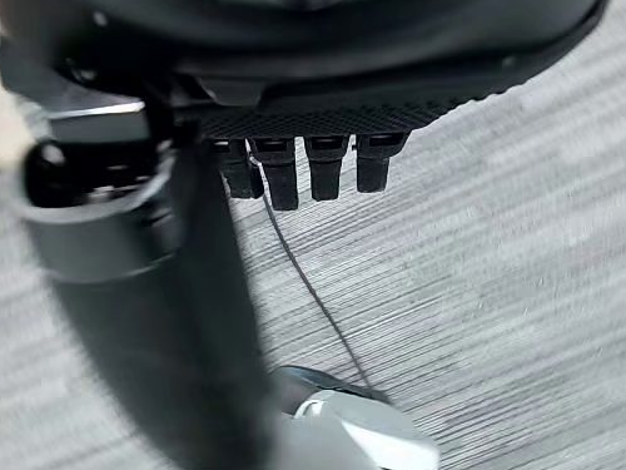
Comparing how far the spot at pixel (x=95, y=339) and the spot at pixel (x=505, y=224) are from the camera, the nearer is the spot at pixel (x=95, y=339).
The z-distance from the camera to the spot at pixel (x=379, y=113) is 68 millimeters.
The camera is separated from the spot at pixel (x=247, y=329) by 87 millimeters.
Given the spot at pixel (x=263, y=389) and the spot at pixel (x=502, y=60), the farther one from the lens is the spot at pixel (x=263, y=389).
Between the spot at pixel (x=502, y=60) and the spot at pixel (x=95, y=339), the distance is 83 millimeters.
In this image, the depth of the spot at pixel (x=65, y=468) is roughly 600 millimeters.
